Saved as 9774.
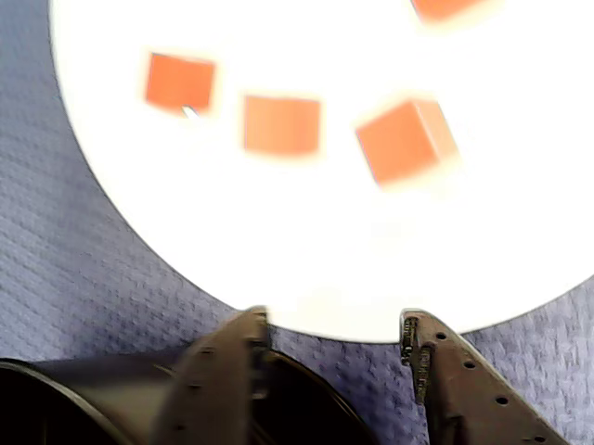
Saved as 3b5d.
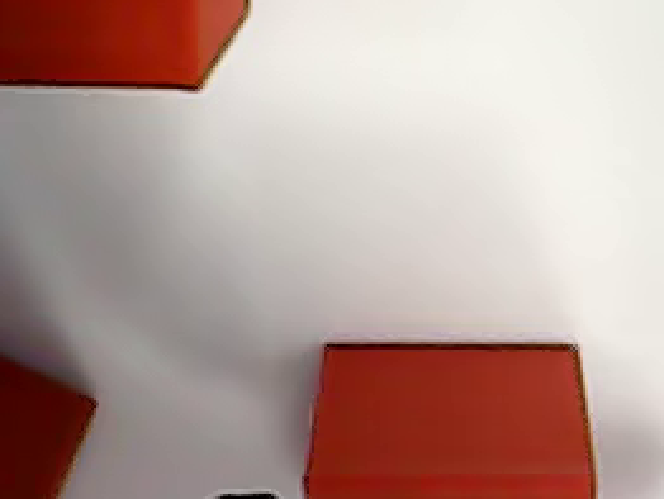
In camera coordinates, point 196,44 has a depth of 8.3 cm.
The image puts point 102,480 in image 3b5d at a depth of 11.5 cm.
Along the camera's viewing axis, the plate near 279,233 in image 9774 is 18.7 cm out.
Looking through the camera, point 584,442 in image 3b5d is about 9.5 cm away.
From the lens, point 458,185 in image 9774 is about 16.2 cm away.
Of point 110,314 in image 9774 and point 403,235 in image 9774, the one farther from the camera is point 110,314 in image 9774.
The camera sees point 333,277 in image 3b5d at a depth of 10.6 cm.
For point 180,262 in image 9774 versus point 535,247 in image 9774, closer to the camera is point 535,247 in image 9774.
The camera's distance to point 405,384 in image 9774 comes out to 17.2 cm.
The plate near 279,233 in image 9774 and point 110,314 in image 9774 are 11.2 cm apart.
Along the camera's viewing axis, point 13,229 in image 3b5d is 10.8 cm out.
